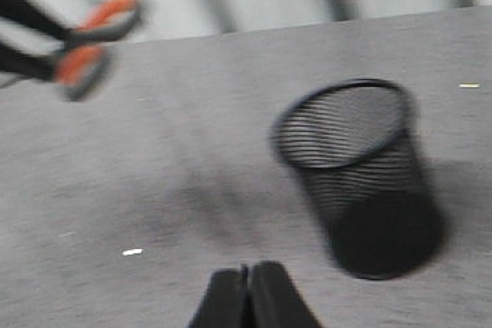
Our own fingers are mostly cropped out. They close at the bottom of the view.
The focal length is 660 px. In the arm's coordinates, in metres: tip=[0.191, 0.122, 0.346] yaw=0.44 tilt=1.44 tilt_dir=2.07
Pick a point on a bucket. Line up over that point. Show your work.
Bucket: at (356, 178)
Spot straight below the gripper: below the image
Error right in the image ≈ 0.013 m
Error up in the image ≈ 0.220 m
Image right, in the arm's axes = (cos(yaw), sin(yaw)) = (cos(0.44), sin(0.44)) = (0.905, 0.426)
Image up, in the arm's axes = (-sin(yaw), cos(yaw)) = (-0.426, 0.905)
Move = error right · image right + error up · image up = 0.013 · (0.905, 0.426) + 0.220 · (-0.426, 0.905) = (-0.082, 0.205) m
Goal = tip + move = (0.191, 0.122) + (-0.082, 0.205) = (0.109, 0.327) m
Distance to move = √((-0.082)² + 0.205²) = 0.221 m
Already lined up (within 0.02 m)? 0.221 ≥ 0.02, so no
